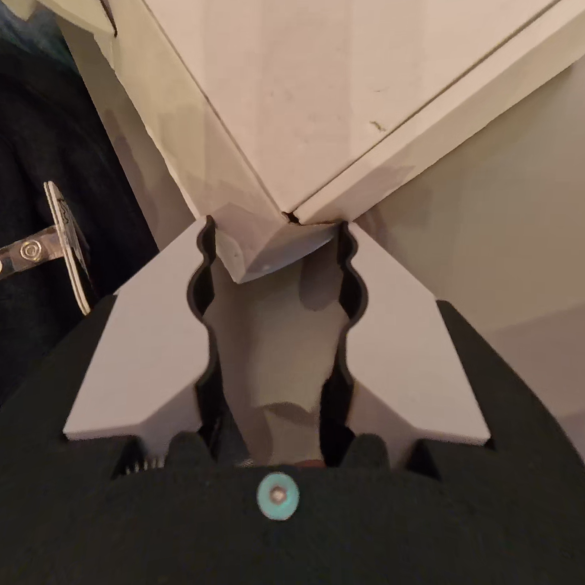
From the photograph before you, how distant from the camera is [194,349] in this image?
7.8cm

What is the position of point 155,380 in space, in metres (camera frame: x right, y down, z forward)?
(-0.028, 0.017, 0.071)

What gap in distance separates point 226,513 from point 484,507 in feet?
0.125

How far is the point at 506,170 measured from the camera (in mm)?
135

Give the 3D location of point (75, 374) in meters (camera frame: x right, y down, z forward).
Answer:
(-0.045, 0.016, 0.071)

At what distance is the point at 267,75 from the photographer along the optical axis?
108mm

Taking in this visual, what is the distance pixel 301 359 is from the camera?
18.0 cm

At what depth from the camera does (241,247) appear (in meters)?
0.141

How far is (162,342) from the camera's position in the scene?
7.9 cm

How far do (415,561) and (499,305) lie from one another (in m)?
0.119

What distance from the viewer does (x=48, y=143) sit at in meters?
0.218

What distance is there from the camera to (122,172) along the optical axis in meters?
0.217

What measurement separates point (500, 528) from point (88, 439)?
6.5 centimetres

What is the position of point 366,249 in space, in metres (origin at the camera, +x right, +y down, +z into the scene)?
(0.023, -0.015, 0.113)

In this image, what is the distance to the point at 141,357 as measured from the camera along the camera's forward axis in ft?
0.248

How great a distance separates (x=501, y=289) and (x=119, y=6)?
0.198 meters

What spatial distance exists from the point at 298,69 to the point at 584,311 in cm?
13.2
